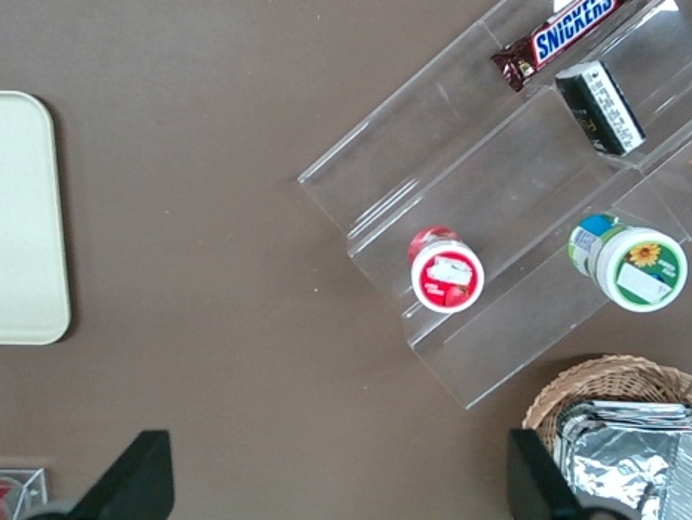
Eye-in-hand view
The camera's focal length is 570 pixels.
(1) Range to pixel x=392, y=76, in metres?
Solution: 0.564 metres
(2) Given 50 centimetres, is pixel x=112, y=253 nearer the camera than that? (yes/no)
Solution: no
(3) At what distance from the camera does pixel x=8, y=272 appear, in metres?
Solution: 0.627 metres
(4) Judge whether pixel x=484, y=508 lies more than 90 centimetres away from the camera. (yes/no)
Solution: no
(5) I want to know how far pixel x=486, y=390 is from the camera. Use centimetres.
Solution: 47.9 centimetres
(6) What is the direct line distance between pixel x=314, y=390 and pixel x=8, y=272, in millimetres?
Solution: 351 millimetres
